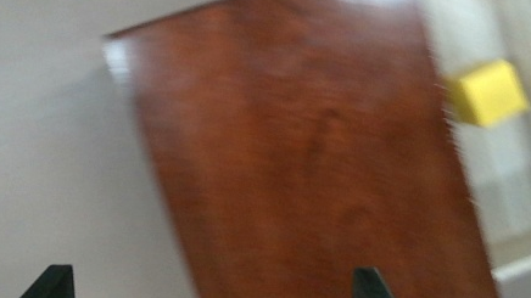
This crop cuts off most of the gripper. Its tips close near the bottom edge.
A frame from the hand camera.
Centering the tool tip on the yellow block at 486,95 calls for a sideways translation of 24.9cm to the right.
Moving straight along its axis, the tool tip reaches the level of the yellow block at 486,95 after 30.2cm.
